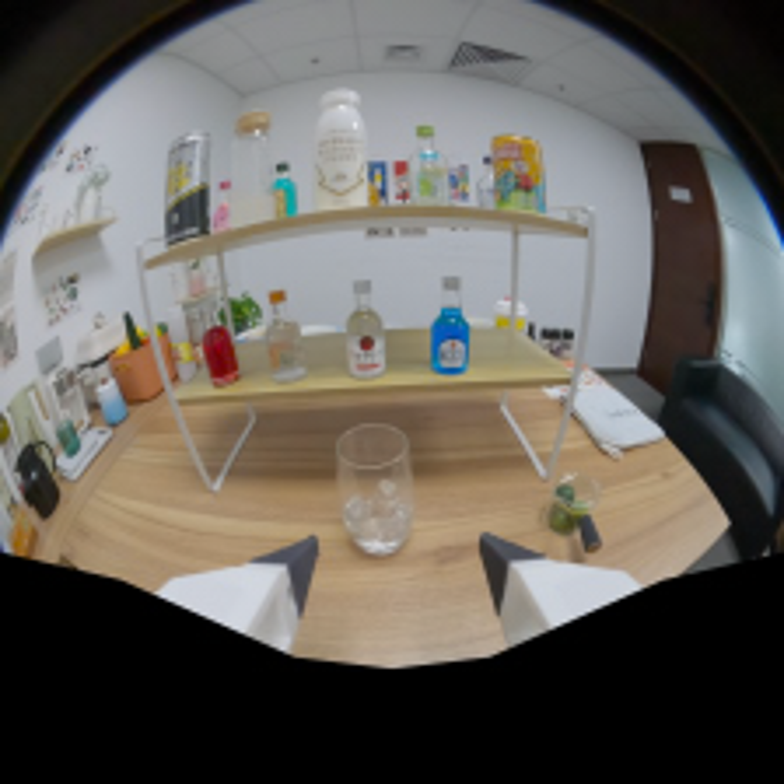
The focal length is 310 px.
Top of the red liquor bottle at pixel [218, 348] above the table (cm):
22.6
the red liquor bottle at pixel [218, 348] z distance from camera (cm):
29.9
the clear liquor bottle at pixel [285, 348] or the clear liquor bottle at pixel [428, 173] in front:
clear liquor bottle at pixel [428, 173]
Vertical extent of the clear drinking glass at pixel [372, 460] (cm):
13.5
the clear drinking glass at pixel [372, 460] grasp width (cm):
6.0
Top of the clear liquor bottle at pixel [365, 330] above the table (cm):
22.8
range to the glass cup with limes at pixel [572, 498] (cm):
28.9
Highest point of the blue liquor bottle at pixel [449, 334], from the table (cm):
25.1
